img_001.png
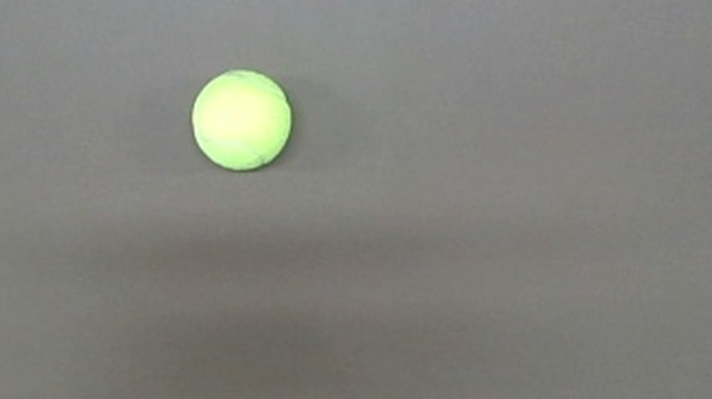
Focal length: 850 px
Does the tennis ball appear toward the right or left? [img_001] left
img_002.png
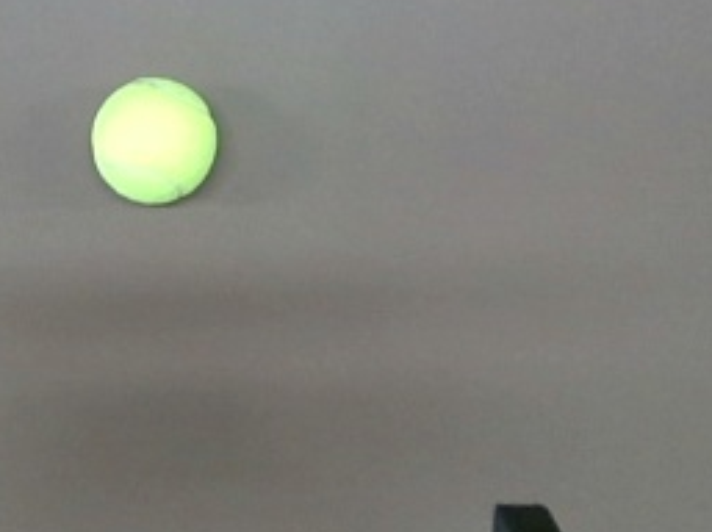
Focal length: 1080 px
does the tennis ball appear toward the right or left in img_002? left
